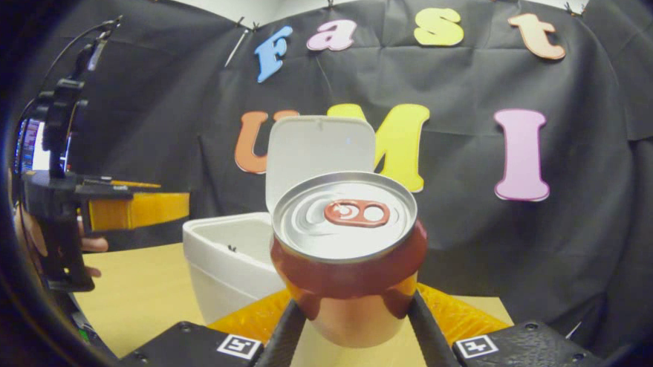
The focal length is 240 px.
Q1. How much distance lies between the red pop can at (347, 255) and the bin at (227, 262), point to point?
A) 37.0 centimetres B) 18.3 centimetres
A1. B

Q2. Say which is nearer to the lens: pixel (255, 91) or pixel (486, 228).
A) pixel (486, 228) B) pixel (255, 91)
A2. A

Q3. Pick the farther one: the bin at (227, 262) or the red pop can at (347, 255).
A) the red pop can B) the bin
A3. B

Q4. Along the viewing direction, how far away is pixel (386, 30)?
A) 43.2 centimetres B) 119.2 centimetres C) 71.8 centimetres
A4. C

